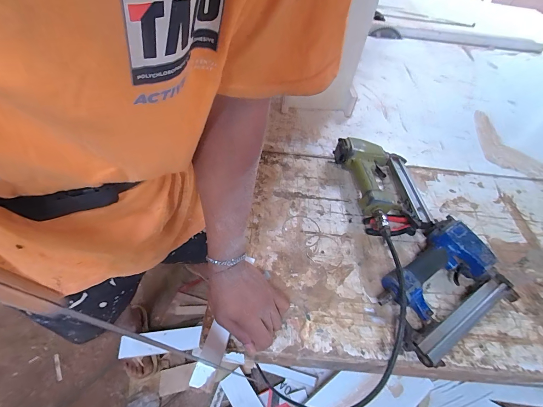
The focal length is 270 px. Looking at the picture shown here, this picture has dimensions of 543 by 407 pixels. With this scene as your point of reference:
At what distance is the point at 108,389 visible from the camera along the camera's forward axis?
961 millimetres

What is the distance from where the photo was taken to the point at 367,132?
735 millimetres

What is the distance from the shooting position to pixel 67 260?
1.212ft

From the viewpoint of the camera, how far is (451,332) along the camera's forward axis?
40.0cm

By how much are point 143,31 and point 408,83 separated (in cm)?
100.4

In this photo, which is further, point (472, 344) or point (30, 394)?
point (30, 394)

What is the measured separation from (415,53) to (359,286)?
3.468ft

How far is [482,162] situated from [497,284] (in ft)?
1.230

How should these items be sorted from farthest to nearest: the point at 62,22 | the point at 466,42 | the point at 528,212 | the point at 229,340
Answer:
1. the point at 466,42
2. the point at 528,212
3. the point at 229,340
4. the point at 62,22

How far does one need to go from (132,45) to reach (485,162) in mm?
827

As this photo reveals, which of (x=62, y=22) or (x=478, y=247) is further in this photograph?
(x=478, y=247)

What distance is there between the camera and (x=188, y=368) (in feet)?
3.321

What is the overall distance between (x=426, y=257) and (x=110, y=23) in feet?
1.816

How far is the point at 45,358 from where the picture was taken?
1.015 metres

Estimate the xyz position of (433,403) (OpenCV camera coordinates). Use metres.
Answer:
(0.580, 0.718, 0.946)

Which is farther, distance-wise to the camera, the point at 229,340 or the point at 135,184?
the point at 229,340

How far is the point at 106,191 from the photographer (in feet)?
0.986

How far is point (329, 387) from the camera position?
924 millimetres

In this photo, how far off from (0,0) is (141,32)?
0.161ft

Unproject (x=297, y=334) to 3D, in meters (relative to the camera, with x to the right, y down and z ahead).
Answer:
(0.040, 0.200, 0.407)

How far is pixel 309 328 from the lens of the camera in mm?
414

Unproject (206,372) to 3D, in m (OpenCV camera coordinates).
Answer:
(-0.085, 0.223, 0.352)

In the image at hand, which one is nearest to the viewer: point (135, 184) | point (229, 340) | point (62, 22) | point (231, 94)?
point (62, 22)
